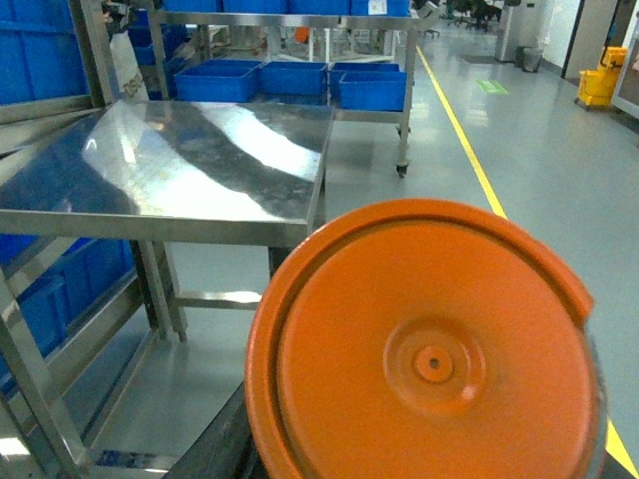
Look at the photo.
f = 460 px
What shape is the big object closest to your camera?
It is round, like a disc.
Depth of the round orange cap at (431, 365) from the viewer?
~6.5 centimeters.
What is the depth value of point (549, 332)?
~6.4 centimeters.
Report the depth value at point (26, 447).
~86.2 centimeters.
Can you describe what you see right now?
I see a round orange object close to the camera, with a shiny metal table, blue bins on metal racks and a grey floor with a yellow line behind it.
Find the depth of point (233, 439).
~6.8 centimeters.
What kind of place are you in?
An indoor workshop or storage area
